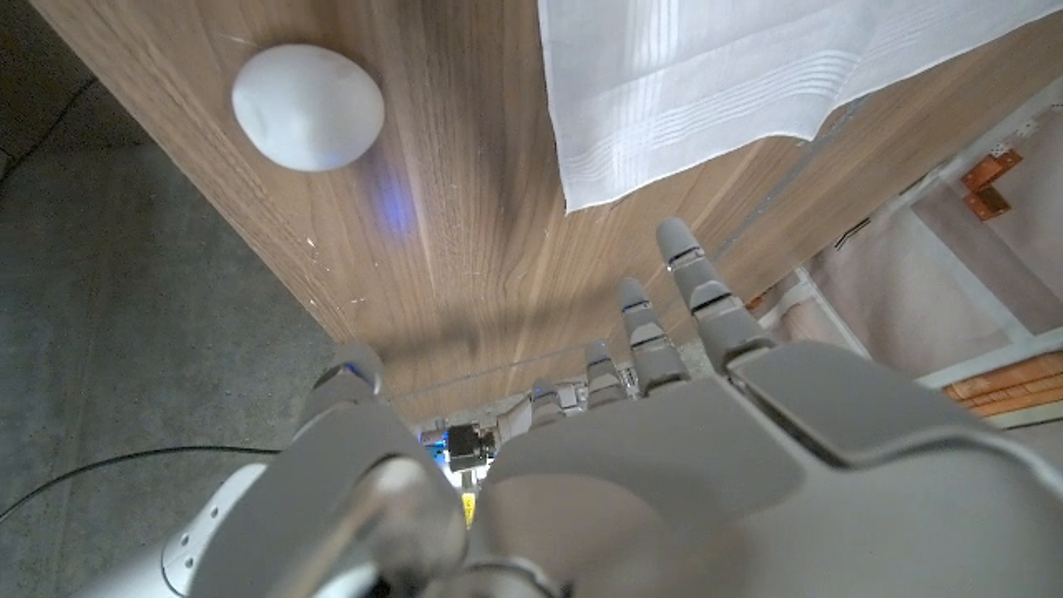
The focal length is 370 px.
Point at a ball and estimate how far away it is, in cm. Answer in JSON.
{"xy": [308, 103], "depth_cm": 14.5}
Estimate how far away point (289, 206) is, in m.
0.224
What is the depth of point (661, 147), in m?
0.274
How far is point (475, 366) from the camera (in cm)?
59.4
